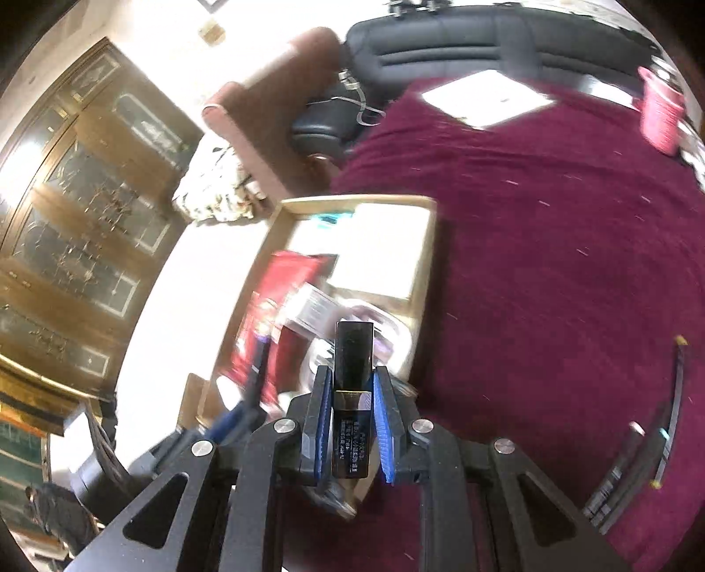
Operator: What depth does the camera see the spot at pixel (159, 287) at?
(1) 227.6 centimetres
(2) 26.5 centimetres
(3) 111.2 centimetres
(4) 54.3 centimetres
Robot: (1) 227.6 centimetres
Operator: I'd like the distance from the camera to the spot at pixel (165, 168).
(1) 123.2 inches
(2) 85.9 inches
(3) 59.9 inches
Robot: (2) 85.9 inches
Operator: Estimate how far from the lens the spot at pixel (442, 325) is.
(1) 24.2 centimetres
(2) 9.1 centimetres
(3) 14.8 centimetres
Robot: (1) 24.2 centimetres
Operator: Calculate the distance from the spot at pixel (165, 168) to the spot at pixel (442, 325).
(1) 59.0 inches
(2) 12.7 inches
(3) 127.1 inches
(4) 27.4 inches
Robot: (3) 127.1 inches
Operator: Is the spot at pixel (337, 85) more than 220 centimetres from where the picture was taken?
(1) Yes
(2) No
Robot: (2) No
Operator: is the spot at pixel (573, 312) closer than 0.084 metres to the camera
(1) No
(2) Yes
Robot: (1) No
